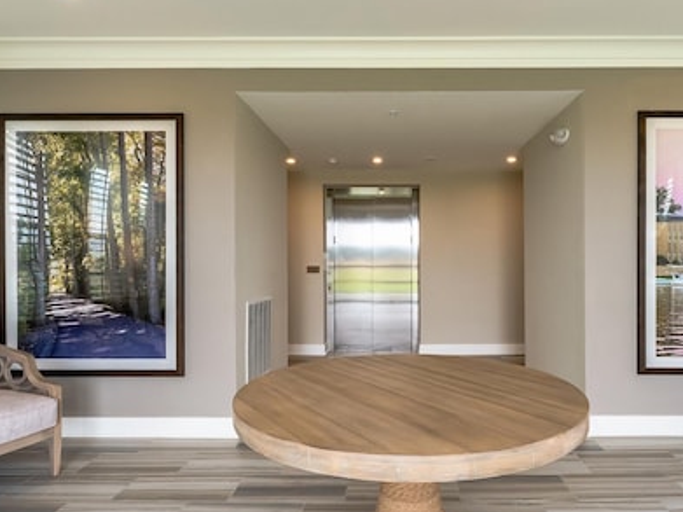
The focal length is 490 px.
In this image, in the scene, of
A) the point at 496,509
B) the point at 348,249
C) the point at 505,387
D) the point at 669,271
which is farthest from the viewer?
the point at 348,249

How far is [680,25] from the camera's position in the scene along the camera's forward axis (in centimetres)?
279

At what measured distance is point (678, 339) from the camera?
305 centimetres

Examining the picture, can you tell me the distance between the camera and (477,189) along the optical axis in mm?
5980

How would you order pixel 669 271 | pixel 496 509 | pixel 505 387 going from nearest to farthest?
1. pixel 505 387
2. pixel 496 509
3. pixel 669 271

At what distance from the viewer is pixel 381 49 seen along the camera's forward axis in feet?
10.1

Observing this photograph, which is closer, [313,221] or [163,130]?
[163,130]

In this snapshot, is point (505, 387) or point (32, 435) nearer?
point (505, 387)

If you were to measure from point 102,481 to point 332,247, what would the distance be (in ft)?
12.9

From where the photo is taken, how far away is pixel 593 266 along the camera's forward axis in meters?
3.11

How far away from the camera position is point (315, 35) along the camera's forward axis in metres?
3.03

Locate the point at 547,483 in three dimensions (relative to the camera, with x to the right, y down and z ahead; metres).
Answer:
(1.07, 1.17, 2.45)

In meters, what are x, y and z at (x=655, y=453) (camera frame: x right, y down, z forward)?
(1.87, 1.17, 2.80)

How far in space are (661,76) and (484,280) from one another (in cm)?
327

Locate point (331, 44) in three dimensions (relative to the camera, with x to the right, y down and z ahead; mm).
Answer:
(-60, -1315, 3091)

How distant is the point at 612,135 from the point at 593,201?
1.45ft

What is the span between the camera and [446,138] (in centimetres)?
432

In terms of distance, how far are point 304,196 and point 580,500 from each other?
181 inches

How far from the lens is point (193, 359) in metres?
3.21

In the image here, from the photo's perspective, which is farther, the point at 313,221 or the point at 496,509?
the point at 313,221

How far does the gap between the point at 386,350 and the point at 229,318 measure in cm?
323

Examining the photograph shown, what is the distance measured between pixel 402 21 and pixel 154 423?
2.92m

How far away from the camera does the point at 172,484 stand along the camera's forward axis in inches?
100
